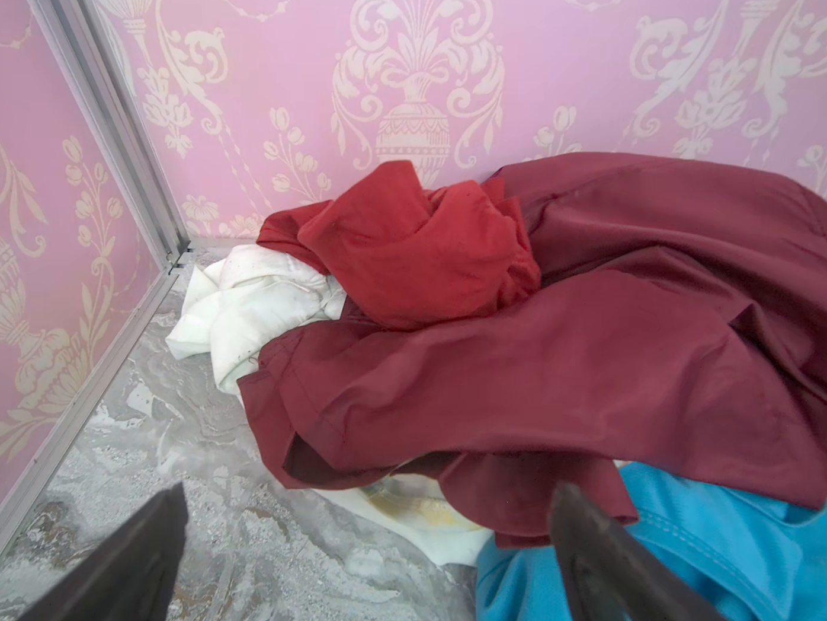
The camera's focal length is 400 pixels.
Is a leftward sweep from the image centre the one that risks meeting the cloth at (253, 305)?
Yes
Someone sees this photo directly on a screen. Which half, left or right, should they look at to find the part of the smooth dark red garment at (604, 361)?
Right
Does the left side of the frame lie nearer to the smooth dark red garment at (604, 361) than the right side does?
No
